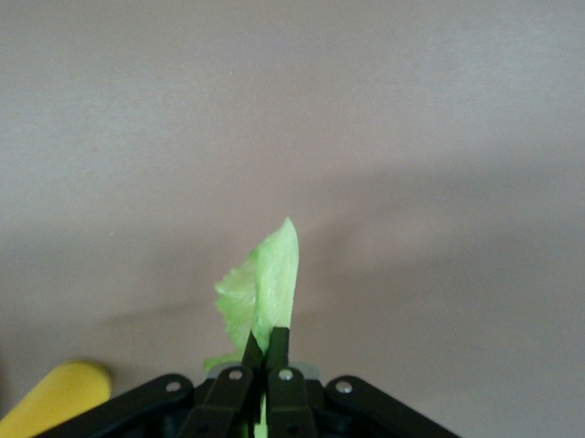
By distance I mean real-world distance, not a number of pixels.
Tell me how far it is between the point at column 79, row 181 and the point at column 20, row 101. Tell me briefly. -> Somewhere around 5.9 centimeters.
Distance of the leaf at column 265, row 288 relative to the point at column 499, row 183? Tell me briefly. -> Around 18.7 centimeters, point to point.
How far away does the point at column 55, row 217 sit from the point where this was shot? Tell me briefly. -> Somewhere near 23.4 centimeters.
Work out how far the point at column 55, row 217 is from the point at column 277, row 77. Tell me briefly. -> Around 17.2 centimeters.
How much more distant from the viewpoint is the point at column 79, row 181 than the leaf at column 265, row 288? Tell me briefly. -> by 7.9 centimeters
